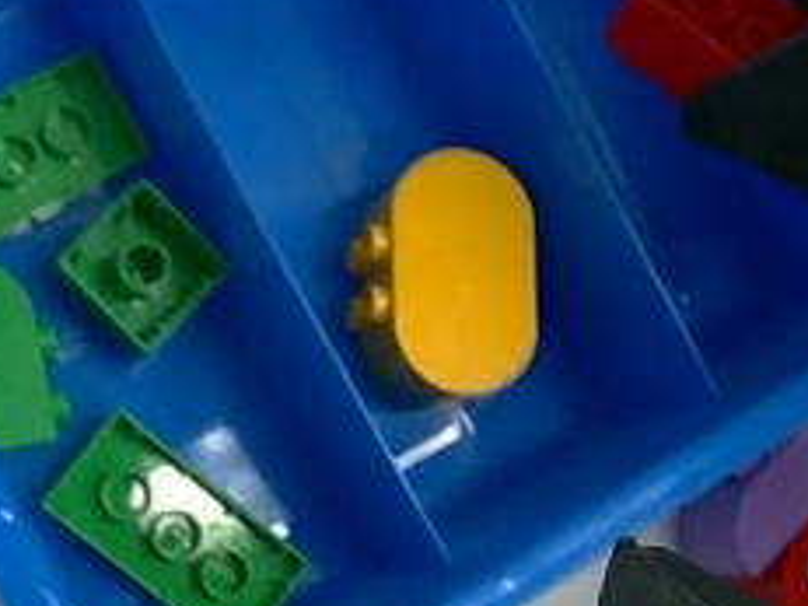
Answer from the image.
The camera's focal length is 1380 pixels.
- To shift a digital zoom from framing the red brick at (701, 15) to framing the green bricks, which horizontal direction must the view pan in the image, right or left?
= left
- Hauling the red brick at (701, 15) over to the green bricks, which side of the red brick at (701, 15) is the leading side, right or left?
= left
